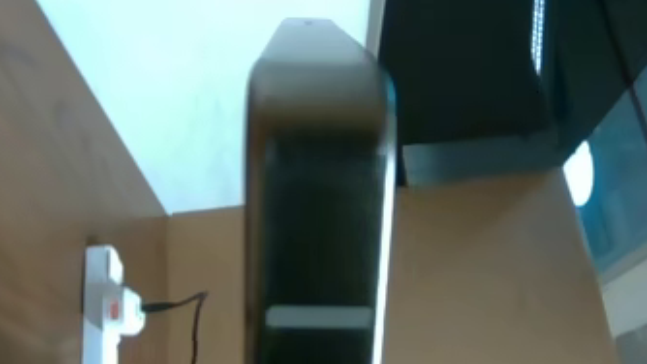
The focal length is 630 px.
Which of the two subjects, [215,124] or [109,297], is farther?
[215,124]

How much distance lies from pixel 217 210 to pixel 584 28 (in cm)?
70.9

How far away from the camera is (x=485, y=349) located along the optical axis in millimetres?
1095

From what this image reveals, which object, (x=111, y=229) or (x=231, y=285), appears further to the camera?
(x=231, y=285)

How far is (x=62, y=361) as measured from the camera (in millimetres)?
621

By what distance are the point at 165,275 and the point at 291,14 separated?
61.2cm

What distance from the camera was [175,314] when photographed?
1.134 meters

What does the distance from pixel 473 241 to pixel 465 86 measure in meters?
0.296

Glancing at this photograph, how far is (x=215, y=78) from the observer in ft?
2.677

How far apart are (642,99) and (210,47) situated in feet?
10.336

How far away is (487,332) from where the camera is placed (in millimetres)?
1107

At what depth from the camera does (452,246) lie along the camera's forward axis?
117.0cm

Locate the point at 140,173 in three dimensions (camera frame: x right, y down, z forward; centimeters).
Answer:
(-30.1, -1.4, 102.4)

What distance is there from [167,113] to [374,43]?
0.303 metres

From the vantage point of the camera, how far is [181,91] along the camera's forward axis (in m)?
0.834

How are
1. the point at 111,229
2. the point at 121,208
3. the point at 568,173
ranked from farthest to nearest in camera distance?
the point at 568,173, the point at 121,208, the point at 111,229

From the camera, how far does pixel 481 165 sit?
1.236 meters

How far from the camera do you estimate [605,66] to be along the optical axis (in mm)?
1055

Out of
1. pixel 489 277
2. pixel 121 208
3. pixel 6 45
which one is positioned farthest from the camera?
pixel 489 277

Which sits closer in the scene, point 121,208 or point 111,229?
point 111,229

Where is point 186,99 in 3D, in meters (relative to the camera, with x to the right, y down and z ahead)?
(-0.186, -0.112, 0.851)

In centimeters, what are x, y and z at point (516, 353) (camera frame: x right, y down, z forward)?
(33.1, 29.6, 109.2)

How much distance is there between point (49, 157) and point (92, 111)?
179mm
